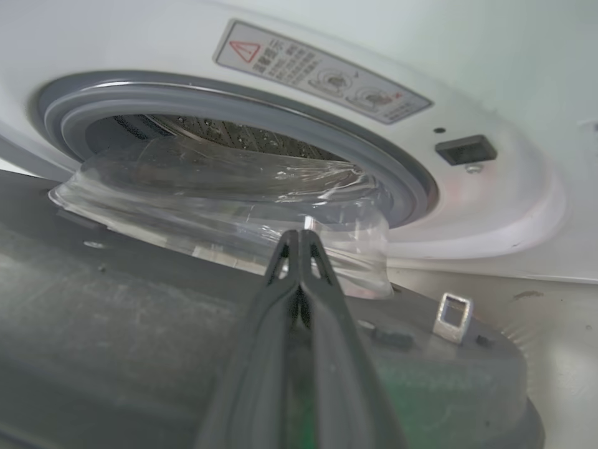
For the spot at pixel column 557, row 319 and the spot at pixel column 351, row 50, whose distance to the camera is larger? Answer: the spot at pixel column 557, row 319
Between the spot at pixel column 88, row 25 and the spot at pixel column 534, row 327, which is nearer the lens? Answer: the spot at pixel column 88, row 25
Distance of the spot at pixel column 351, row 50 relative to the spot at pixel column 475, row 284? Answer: approx. 57.9 cm
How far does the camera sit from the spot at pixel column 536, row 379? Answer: approx. 48.3 cm
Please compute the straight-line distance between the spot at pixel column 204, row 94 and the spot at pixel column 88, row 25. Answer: approx. 5.3 cm
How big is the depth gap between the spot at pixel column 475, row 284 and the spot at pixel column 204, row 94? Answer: approx. 41.8 cm
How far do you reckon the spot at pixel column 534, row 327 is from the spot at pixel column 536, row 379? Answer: approx. 8.1 cm
